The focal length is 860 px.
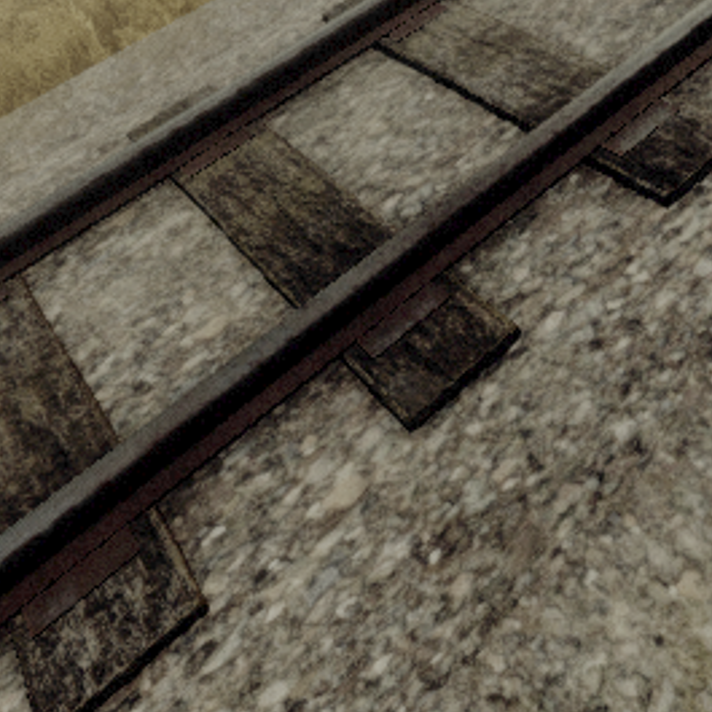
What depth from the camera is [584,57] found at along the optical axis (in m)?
3.59

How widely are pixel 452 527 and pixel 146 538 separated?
3.07 ft

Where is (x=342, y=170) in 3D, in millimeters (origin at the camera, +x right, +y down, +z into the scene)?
(-52, -831, 3765)

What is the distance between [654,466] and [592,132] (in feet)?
4.40

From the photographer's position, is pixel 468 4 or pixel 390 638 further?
pixel 468 4

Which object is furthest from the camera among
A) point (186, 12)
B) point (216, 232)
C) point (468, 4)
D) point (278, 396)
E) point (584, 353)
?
point (186, 12)

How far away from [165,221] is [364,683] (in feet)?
7.22

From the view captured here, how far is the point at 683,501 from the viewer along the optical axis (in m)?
2.55

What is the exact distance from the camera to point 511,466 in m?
2.70

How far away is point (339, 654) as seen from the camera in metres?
2.59

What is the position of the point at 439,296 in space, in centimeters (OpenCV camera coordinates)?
(30, -22, 305)

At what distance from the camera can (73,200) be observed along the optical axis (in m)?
3.94

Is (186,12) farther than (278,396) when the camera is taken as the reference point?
Yes

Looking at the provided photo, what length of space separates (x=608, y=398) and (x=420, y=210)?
115 centimetres

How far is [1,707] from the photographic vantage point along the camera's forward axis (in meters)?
2.82

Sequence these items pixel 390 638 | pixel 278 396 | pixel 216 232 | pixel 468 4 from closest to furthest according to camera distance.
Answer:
pixel 390 638 < pixel 278 396 < pixel 216 232 < pixel 468 4

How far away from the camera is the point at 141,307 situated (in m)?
3.66

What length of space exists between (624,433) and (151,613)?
57.1 inches

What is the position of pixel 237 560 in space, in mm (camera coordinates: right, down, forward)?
(-320, 558, 2811)

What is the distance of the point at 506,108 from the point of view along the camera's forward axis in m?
3.56

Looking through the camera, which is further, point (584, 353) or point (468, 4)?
point (468, 4)

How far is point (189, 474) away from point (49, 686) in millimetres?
631

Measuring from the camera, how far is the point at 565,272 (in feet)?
9.82
